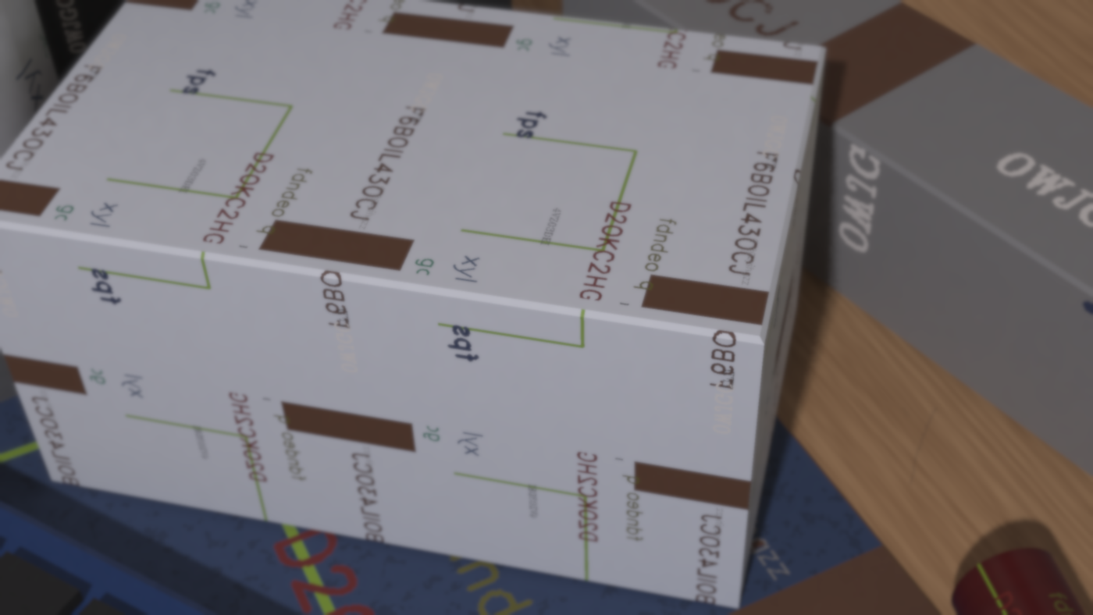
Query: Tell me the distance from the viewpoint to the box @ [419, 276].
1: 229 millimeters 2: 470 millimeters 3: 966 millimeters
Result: 1: 229 millimeters
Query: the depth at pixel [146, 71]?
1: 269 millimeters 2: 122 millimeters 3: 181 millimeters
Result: 1: 269 millimeters
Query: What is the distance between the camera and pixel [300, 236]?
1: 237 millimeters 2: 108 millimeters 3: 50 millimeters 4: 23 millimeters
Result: 1: 237 millimeters
